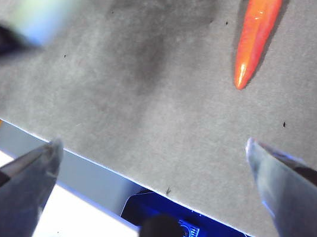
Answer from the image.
Do we move right or left to line up with the tapered carrot at pixel (255, 32)?
right
Along the gripper's pointing direction, how far is the fingertip plane from the tapered carrot at pixel (255, 32), in inches?
approximately 8.8 in
From what the wrist cam shows, up or down to be dead-on the tapered carrot at pixel (255, 32)?
up
